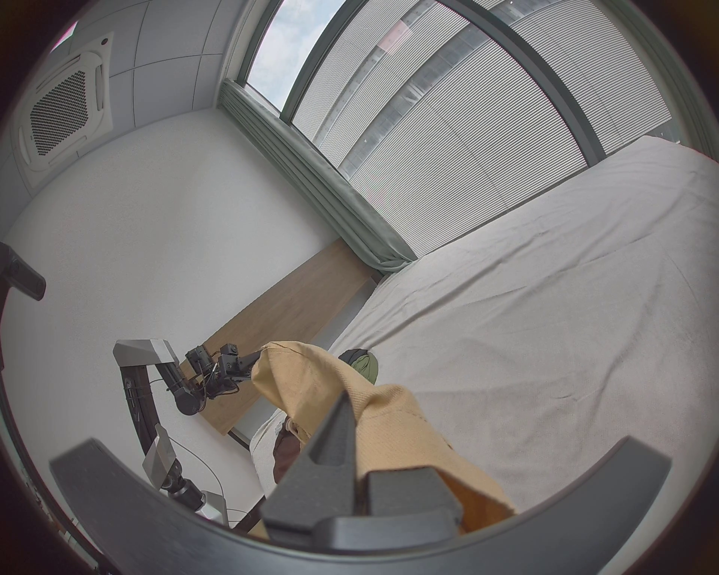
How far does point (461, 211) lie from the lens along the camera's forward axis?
106.3cm

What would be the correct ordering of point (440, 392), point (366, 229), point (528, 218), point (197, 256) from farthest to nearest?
point (366, 229), point (197, 256), point (528, 218), point (440, 392)

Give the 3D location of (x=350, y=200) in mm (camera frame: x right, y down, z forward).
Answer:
(-67, -613, 1289)

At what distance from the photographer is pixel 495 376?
0.294m

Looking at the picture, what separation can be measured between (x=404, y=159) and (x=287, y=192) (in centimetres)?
94.2

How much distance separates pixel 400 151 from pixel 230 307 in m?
1.366

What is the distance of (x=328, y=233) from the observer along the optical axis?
1495mm

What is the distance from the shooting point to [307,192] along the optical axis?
1.381 m

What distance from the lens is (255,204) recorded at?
48.84 inches

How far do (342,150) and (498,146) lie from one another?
1012 millimetres

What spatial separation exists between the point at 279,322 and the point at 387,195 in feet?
3.516

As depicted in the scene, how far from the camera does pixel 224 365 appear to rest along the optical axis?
0.358 metres

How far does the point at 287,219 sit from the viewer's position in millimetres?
1339

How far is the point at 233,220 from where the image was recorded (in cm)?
111.8

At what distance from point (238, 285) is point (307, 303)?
42.8 cm

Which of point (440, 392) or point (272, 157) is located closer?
point (440, 392)

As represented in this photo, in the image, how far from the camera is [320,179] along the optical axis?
128.9 cm

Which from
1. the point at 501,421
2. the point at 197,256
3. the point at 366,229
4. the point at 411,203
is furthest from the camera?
the point at 366,229

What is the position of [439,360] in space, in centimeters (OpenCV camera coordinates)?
(19.7, 17.7, 44.0)

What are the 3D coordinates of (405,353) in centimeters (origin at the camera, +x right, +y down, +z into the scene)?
(14.1, 19.8, 57.0)

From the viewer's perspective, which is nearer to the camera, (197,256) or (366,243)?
(197,256)

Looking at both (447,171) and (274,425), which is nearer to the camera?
(274,425)

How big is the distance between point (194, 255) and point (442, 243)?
5.189 ft
